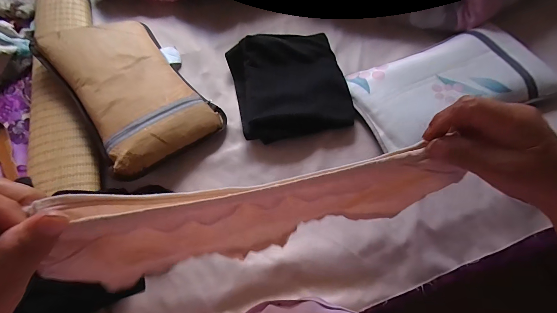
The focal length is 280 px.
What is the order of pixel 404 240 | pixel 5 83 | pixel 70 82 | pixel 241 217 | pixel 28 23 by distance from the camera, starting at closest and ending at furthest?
pixel 241 217 < pixel 404 240 < pixel 70 82 < pixel 5 83 < pixel 28 23

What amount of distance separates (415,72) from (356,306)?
510 mm

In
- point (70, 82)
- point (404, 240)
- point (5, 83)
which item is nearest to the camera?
point (404, 240)

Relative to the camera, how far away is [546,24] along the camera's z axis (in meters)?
0.728

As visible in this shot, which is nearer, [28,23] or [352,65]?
[352,65]

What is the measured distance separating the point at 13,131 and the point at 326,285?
791 millimetres

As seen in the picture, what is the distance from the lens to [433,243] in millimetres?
536

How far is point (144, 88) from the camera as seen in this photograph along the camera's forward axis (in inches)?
24.12

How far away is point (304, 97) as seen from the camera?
627 millimetres

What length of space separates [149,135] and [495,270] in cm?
68.0

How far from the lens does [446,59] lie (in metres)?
0.652

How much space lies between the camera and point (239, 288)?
50.9cm

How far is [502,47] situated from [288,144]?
56.5cm

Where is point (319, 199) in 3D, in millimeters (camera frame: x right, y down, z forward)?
(36, 37, 243)

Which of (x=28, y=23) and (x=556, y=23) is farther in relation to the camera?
(x=28, y=23)

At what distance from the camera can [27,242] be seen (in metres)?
0.153

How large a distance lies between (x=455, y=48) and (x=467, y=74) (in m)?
0.085

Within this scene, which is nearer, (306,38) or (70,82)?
(70,82)

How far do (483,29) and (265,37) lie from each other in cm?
55.4

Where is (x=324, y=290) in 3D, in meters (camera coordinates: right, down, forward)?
(0.084, 0.243, 0.510)

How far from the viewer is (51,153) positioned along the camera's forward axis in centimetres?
56.6

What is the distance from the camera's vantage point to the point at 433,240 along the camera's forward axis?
1.768ft

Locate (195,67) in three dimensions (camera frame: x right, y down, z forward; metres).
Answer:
(-0.215, -0.231, 0.731)
